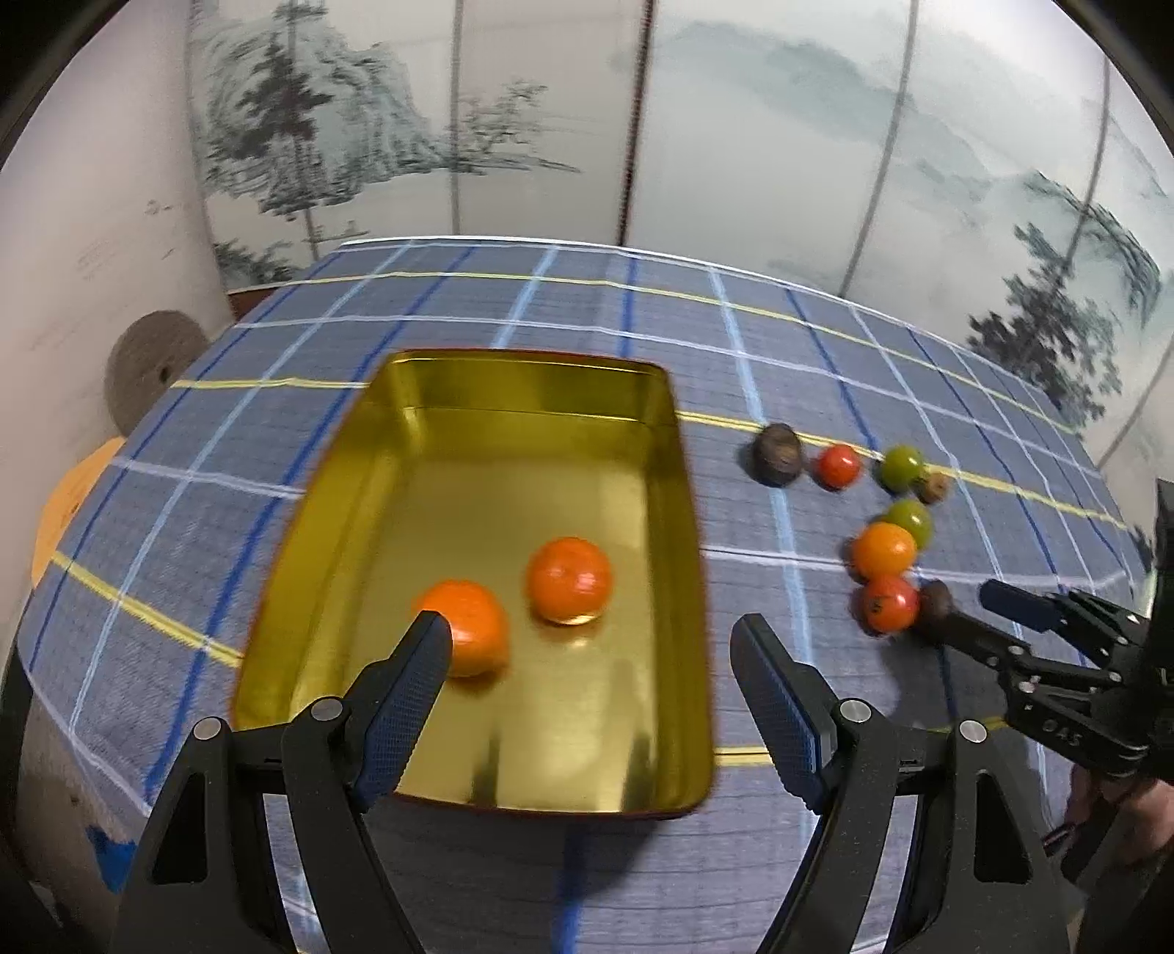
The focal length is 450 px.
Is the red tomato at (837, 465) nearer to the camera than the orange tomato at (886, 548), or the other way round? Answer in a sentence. The orange tomato is closer.
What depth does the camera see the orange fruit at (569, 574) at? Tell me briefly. 7.4 inches.
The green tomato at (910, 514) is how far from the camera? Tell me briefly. Approximately 8.9 inches.
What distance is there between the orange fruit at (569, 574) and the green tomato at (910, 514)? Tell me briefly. ~8.3 inches
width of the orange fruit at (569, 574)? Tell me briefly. Maybe 1.4 inches.
